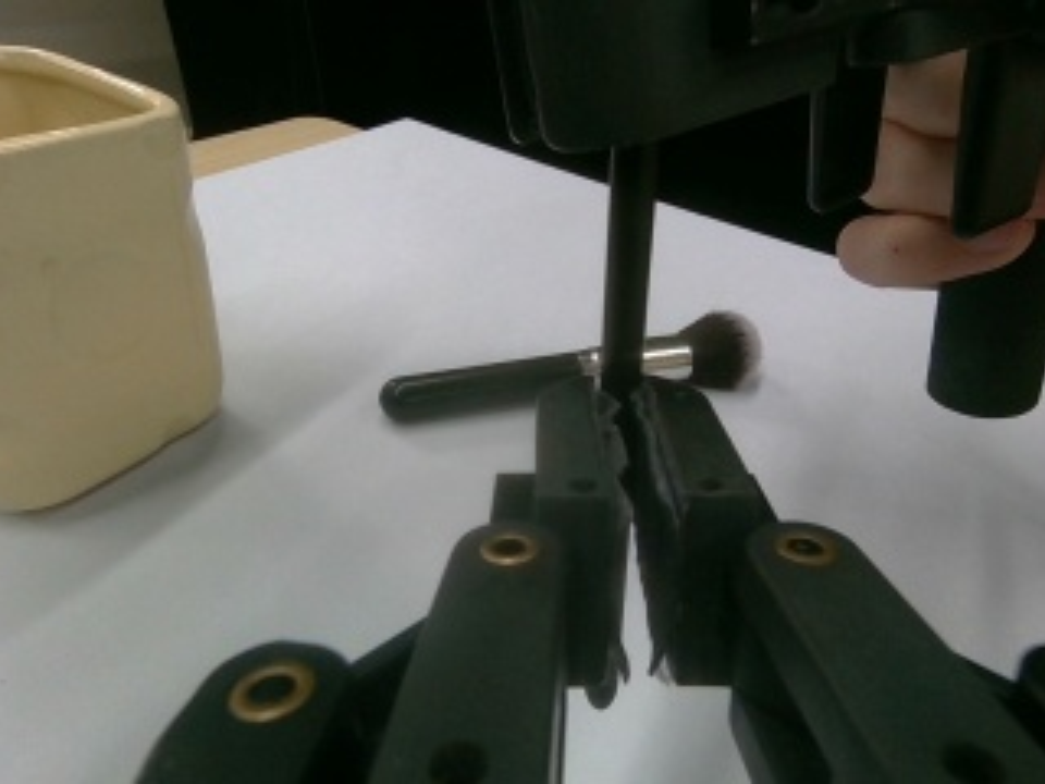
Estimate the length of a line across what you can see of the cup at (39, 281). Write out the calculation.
Physical size ≈ 13.6 cm
Opposite edges: (39, 53), (39, 507)
Size in pixels = 507 - 53 = 454 px
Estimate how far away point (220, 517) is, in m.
0.22
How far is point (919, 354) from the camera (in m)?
0.36
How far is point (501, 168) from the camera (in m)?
0.49
